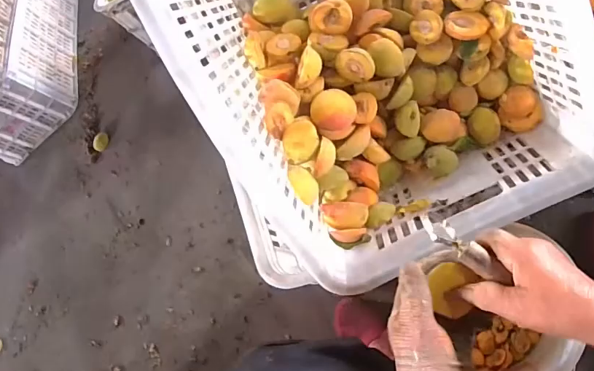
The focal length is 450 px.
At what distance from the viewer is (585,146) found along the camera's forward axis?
1.414 feet

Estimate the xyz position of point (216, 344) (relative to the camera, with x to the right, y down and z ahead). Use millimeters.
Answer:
(-177, 315, 876)

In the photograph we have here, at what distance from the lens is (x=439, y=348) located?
12.77 inches

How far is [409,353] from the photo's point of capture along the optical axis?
12.89 inches

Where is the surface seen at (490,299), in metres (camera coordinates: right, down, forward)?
(0.150, 0.088, 0.317)

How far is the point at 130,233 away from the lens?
3.283 ft

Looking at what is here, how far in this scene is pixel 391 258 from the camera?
0.481 m

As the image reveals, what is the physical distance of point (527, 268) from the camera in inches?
11.83

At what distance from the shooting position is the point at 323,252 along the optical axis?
0.488 metres

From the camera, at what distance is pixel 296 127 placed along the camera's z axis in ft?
1.686

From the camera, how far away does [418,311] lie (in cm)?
33.6

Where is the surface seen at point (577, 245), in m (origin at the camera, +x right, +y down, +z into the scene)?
(0.487, 0.095, 0.666)
